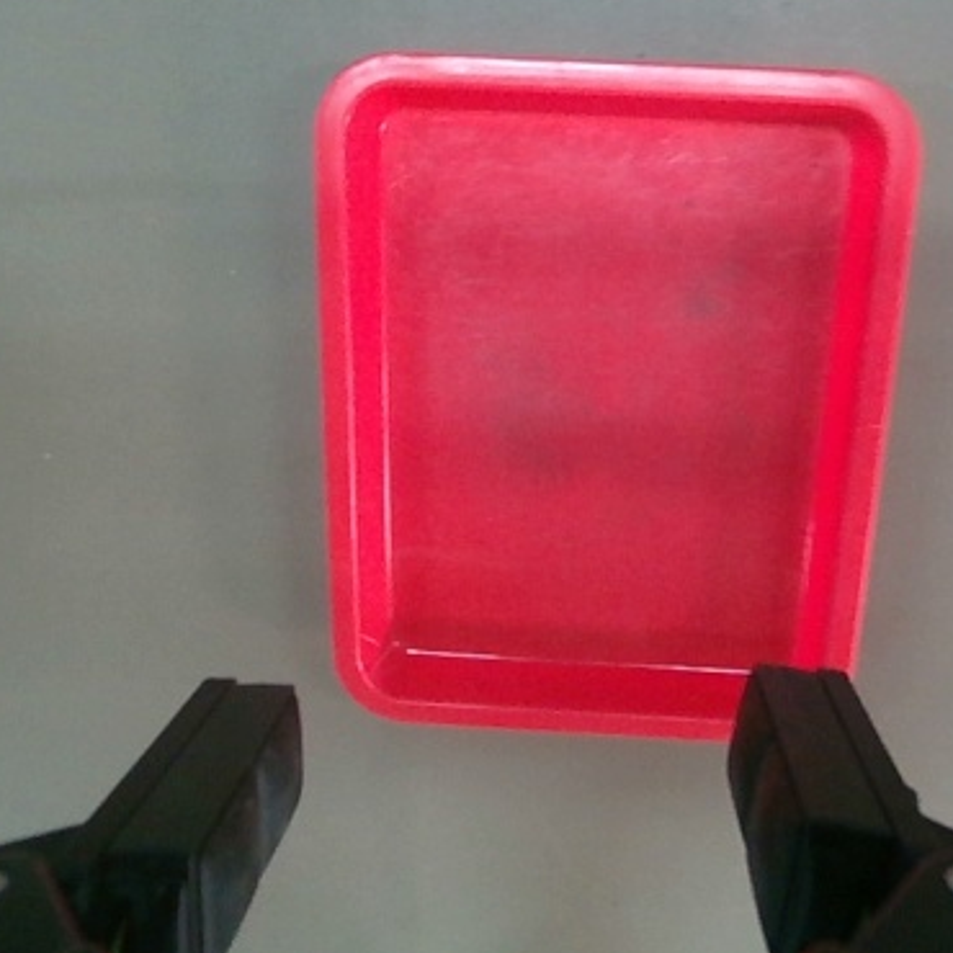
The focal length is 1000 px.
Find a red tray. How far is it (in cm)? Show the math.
Pixel: (614, 282)
Opposite edges: (594, 730), (621, 66)
Apparent size = √((621 - 594)² + (730 - 66)²) = 665 px
Real size ≈ 32.7 cm
Distance from the camera = focal length · real size / apparent size = 1000 · 32.7 / 665 = 49.2 cm
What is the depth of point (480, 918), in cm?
59.0
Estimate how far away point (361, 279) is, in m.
0.468
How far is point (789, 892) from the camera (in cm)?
15.3
